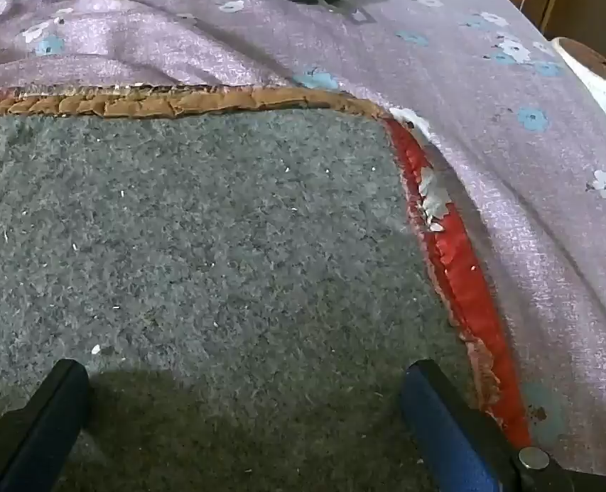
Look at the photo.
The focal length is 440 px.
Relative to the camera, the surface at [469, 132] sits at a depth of 20.7 cm.
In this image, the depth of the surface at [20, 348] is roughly 11.1 cm.
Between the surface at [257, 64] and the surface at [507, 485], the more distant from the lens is the surface at [257, 64].
